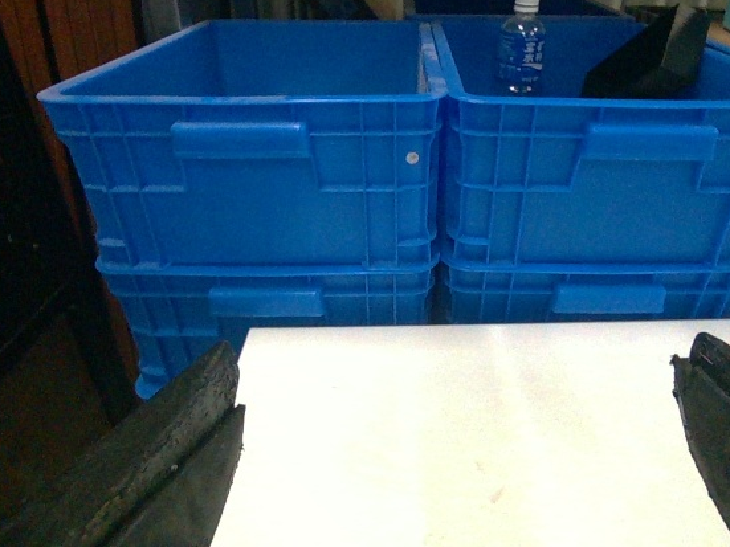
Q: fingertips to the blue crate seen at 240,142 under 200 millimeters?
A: no
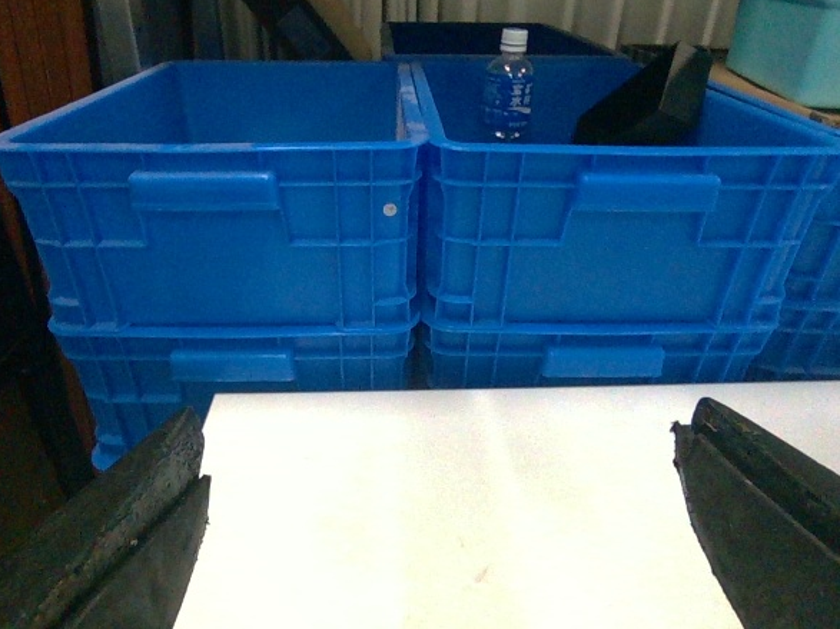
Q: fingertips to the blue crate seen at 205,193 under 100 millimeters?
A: no
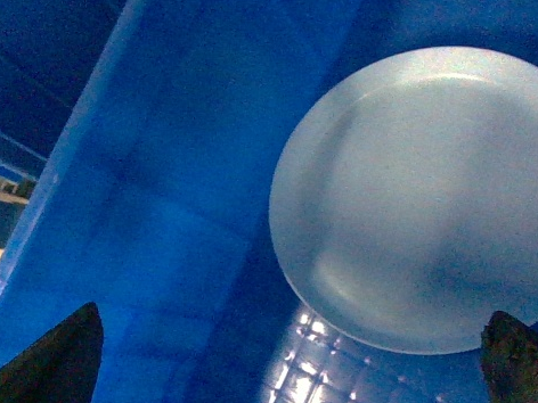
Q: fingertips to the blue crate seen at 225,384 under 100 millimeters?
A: no
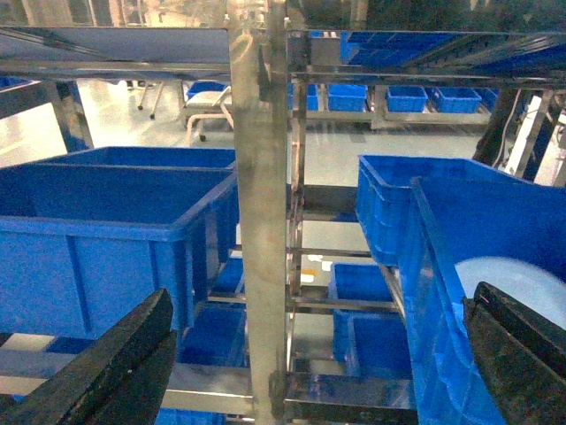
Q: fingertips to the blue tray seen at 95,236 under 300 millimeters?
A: no
